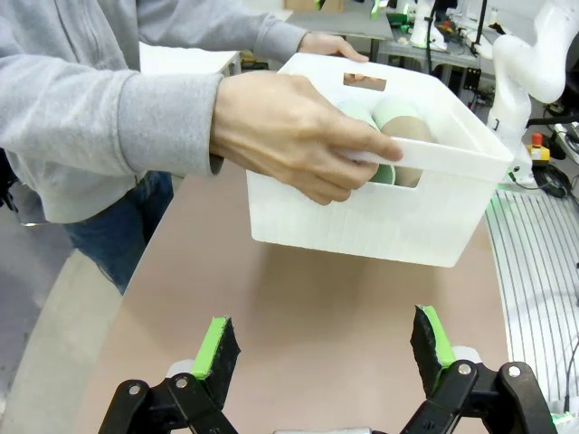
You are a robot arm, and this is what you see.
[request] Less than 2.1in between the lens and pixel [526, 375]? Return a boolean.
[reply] False
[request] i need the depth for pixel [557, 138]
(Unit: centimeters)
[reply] 90.3cm.
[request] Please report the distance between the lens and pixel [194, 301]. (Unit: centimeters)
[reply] 46.6cm.
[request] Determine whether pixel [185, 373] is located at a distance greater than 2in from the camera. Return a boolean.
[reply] True
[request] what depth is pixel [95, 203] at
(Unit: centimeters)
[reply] 57.3cm.
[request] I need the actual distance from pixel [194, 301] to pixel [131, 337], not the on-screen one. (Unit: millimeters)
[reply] 112mm.
